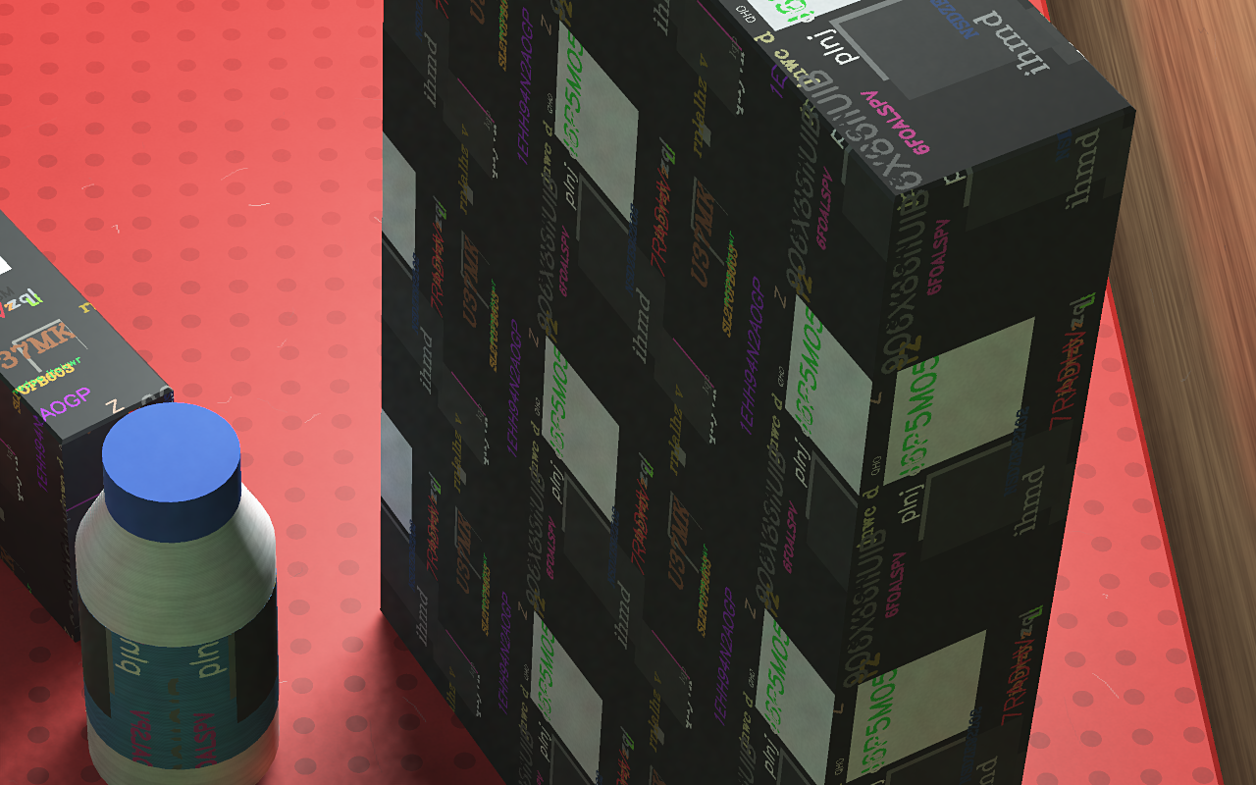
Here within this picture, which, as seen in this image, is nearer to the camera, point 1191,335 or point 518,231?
point 518,231

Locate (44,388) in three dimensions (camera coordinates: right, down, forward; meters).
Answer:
(-0.133, -0.001, 0.998)

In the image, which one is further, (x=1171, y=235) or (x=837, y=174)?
(x=1171, y=235)

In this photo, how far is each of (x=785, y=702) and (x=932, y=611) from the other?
0.132 ft

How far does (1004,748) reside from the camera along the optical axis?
2.877 feet

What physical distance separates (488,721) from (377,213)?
188 mm

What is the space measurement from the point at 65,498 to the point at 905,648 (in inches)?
9.76

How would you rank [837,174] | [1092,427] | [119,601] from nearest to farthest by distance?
1. [837,174]
2. [119,601]
3. [1092,427]

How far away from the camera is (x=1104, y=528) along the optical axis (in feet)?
3.534

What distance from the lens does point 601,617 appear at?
3.025ft

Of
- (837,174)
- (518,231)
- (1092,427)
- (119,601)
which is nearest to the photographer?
(837,174)

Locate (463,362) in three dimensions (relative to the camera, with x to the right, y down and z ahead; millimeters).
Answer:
(-35, -6, 942)

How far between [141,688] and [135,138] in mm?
232

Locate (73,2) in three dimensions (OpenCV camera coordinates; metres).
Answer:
(-0.152, -0.107, 1.198)

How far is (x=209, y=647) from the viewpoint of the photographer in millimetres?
964

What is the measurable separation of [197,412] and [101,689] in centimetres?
7.1

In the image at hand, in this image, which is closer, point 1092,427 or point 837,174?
point 837,174

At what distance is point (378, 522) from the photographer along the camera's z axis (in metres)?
1.068

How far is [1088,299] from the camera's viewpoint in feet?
2.588

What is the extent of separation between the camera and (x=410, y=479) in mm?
996

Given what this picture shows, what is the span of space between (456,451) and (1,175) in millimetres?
235

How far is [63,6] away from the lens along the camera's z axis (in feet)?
3.927

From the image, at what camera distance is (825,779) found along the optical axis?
0.849m
